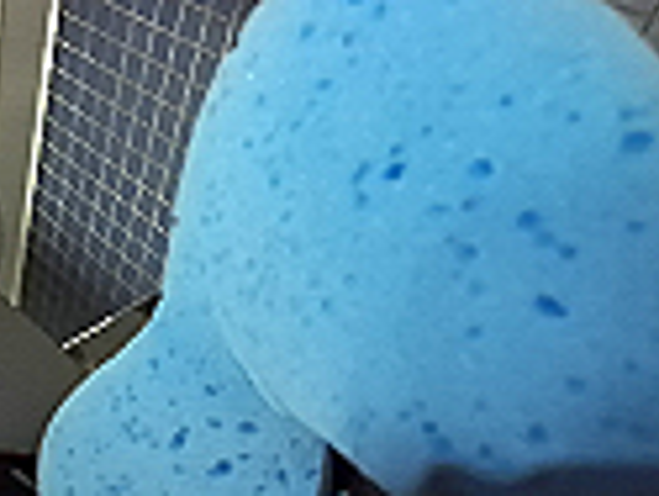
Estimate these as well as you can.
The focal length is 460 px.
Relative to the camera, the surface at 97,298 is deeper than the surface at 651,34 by 0.509m.
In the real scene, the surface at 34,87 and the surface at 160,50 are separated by 0.363m, point to point.
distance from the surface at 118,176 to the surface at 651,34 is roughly 0.800m
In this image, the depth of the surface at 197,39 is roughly 0.687m.
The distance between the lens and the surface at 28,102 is 0.900m.
